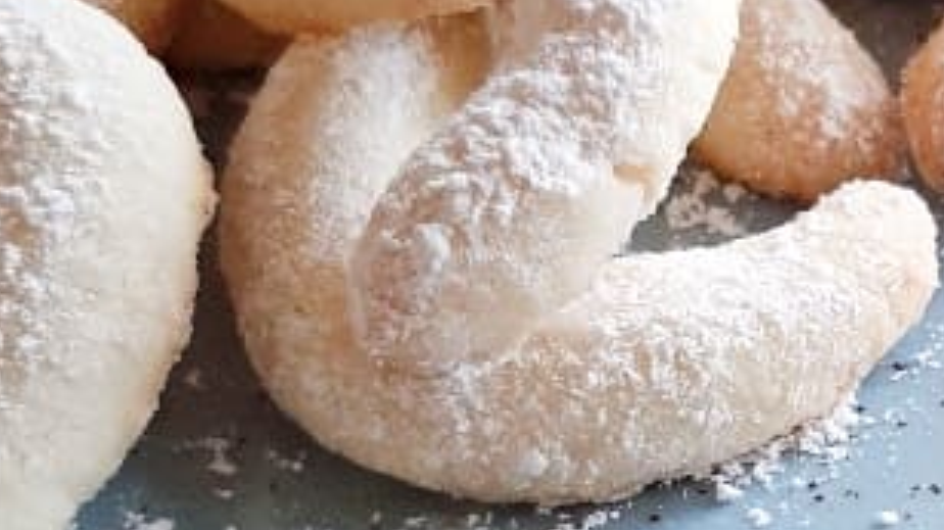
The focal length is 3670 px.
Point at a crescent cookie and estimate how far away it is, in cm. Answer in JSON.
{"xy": [593, 353], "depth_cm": 34.8}
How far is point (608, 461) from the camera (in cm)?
34.7
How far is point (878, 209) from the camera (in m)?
0.364
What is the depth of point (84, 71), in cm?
35.4
